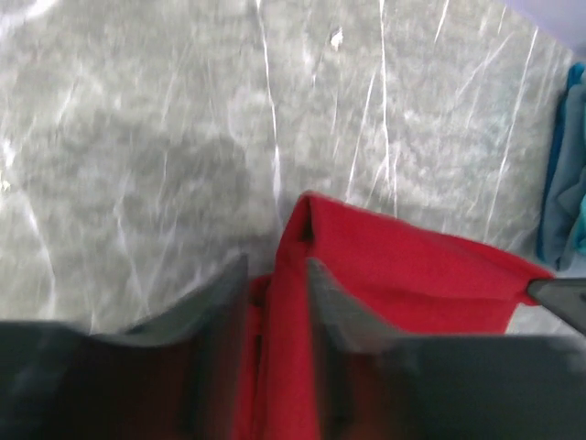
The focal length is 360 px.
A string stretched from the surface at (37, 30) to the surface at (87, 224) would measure 8.4 cm.
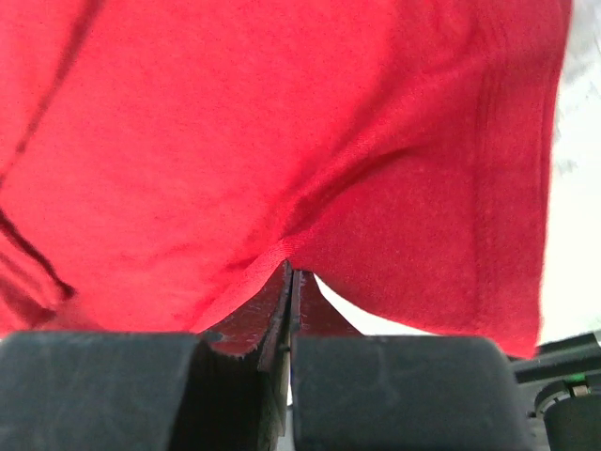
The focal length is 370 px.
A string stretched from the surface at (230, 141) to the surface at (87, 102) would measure 9.1 cm.
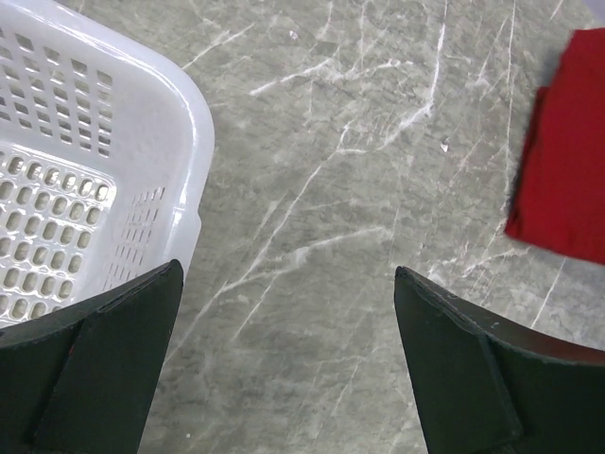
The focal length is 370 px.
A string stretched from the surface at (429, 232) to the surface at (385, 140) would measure 9.5 cm.
